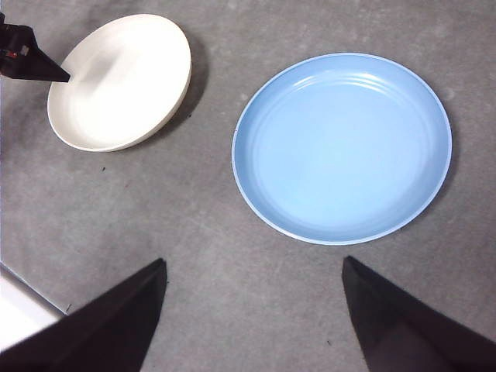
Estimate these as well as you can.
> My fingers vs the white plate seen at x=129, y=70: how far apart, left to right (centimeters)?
16.5 left
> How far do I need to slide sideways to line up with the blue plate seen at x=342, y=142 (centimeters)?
8.7 right
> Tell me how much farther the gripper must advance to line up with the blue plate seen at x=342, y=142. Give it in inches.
9.2
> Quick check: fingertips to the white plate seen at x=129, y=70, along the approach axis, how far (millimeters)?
384
